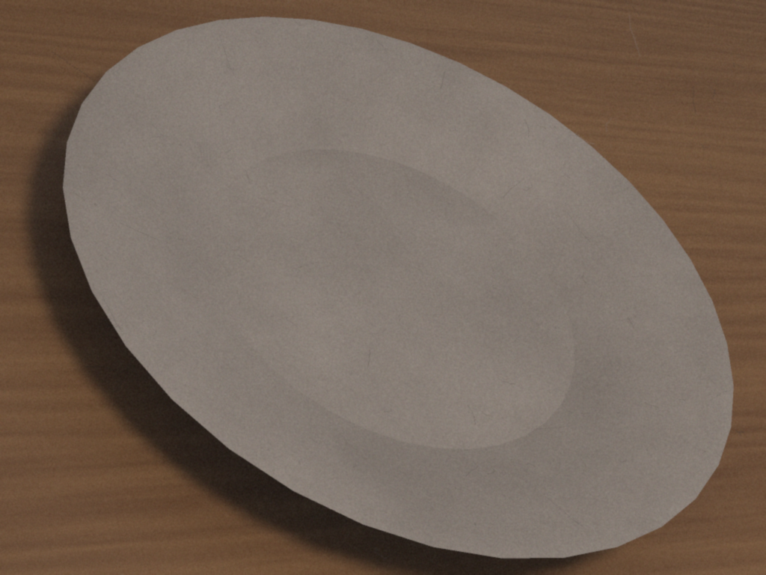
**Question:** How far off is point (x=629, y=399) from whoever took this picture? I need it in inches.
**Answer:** 14.8 in

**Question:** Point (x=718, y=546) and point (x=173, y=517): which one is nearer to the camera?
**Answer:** point (x=173, y=517)

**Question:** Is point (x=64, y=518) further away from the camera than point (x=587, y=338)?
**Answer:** no

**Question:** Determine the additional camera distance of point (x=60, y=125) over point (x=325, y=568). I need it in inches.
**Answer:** 2.5 in

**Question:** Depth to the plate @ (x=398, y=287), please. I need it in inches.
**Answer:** 14.9 in

